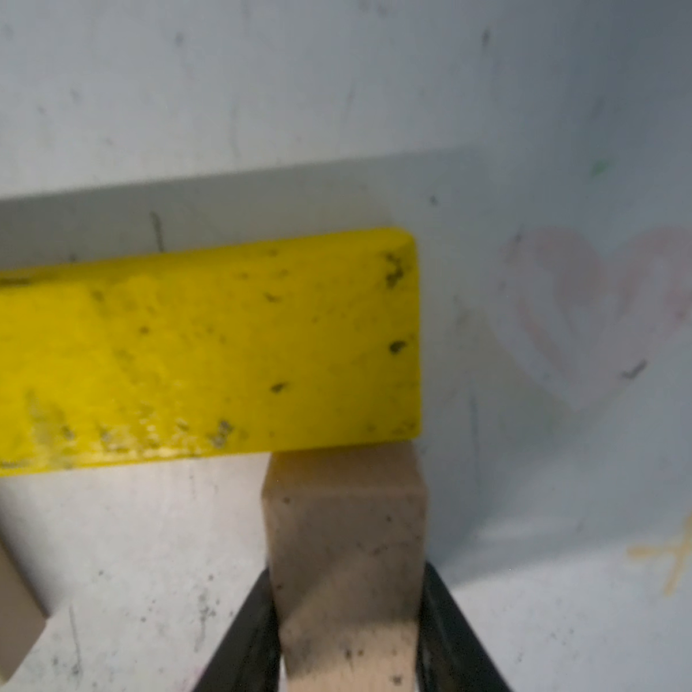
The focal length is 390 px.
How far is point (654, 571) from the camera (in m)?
0.095
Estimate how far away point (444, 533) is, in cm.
8.9
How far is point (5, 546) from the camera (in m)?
0.089
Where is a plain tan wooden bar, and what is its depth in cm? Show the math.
Position in the image: (347, 509)
Opposite edges: (267, 566), (425, 566)
Size in pixels = 425 − 267 = 158 px
Physical size ≈ 2.9 cm
Depth = focal length × physical size / size in pixels = 390 × 2.9 / 158 = 7.2 cm
